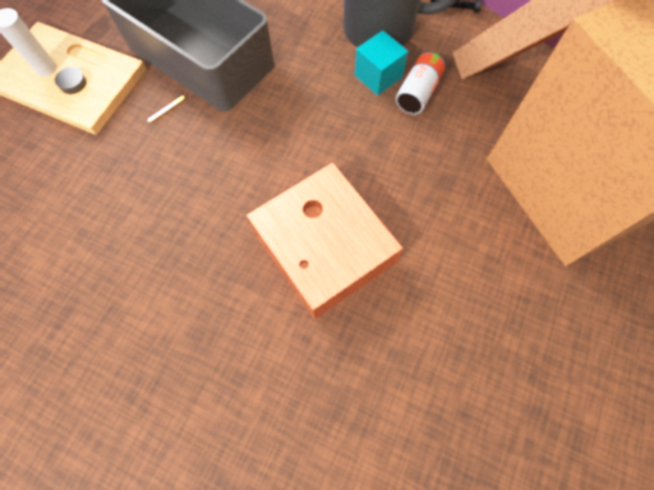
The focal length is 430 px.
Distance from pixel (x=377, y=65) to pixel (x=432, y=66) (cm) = 5.0
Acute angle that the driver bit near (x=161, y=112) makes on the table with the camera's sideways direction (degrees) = 43
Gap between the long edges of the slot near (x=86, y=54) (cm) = 1.5
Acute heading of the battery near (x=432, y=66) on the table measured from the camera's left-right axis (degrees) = 62
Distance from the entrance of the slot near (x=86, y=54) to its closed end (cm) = 0.4
